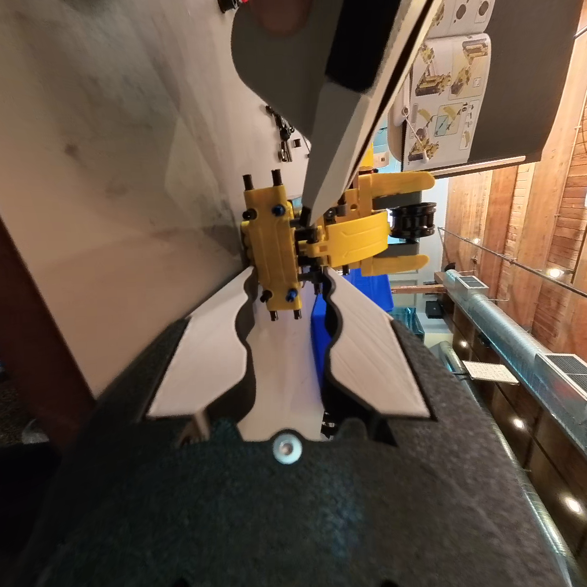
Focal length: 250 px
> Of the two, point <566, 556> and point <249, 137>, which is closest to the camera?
Point <249, 137>.
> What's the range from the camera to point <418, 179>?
About 156 mm.
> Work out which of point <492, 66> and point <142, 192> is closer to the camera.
Point <142, 192>.
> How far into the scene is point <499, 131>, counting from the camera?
About 442 mm.
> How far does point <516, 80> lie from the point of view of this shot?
About 410 mm.
